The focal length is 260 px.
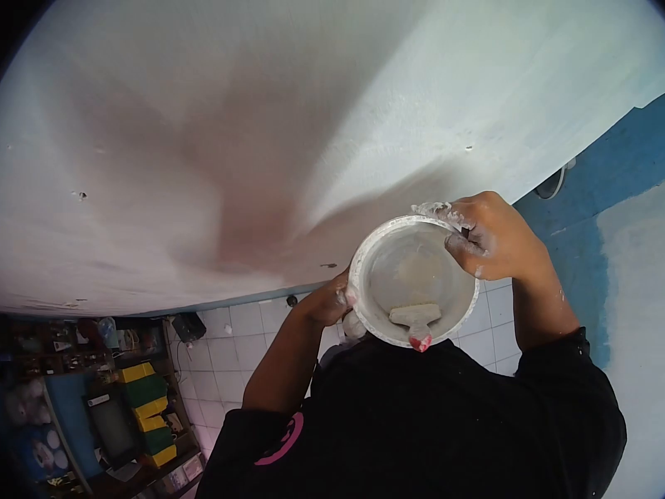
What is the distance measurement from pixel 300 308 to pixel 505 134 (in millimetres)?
323

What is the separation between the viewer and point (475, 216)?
20.1 centimetres

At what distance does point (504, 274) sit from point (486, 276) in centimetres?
1.9

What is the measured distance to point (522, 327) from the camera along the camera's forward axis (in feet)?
0.863

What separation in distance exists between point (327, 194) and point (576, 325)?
38.4 centimetres

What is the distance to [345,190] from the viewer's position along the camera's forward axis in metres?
0.311

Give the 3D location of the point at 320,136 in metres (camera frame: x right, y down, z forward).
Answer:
(-0.011, -0.092, 0.194)

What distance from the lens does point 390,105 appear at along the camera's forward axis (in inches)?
6.65

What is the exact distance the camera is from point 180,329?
1.839m

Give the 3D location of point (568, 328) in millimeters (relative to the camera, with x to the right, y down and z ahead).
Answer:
(301, 100, 211)

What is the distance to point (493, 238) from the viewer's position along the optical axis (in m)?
0.193

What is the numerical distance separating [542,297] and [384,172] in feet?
0.747

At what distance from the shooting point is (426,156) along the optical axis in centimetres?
24.9

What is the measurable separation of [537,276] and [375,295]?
0.836 ft

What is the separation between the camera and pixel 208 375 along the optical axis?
1.931 meters

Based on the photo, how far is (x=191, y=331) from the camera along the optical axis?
1.839m

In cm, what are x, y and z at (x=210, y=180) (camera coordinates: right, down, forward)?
(-11.4, -6.4, 21.2)
